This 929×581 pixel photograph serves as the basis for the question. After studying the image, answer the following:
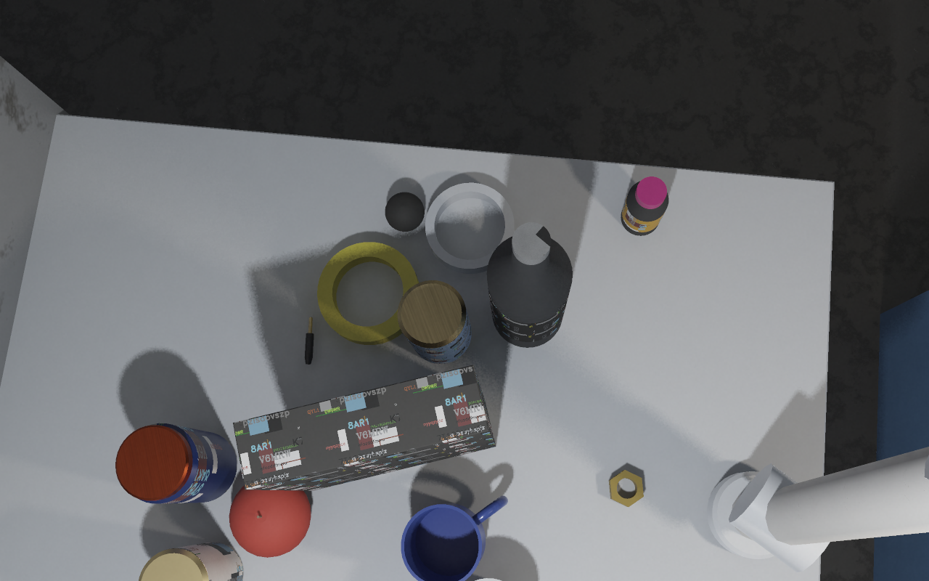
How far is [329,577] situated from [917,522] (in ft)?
1.98

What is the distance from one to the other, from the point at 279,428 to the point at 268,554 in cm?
24.0

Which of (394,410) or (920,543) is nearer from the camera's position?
(394,410)

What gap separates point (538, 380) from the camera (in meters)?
1.02

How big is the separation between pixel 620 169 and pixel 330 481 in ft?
1.50

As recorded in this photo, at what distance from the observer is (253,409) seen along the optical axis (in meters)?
1.03

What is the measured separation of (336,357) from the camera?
1.04 metres

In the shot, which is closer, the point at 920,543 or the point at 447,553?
the point at 447,553

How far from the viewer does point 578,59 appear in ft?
6.01

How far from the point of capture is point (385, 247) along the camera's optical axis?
103.6cm

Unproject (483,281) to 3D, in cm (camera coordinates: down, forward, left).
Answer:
(-1.0, 104.8, -2.0)

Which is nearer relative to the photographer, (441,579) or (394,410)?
(394,410)

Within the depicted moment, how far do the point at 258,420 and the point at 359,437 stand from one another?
83 millimetres

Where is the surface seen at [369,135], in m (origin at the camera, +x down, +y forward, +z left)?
(-0.292, 1.824, 0.179)

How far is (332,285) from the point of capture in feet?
3.38

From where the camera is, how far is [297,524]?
3.106ft

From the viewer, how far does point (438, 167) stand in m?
1.08
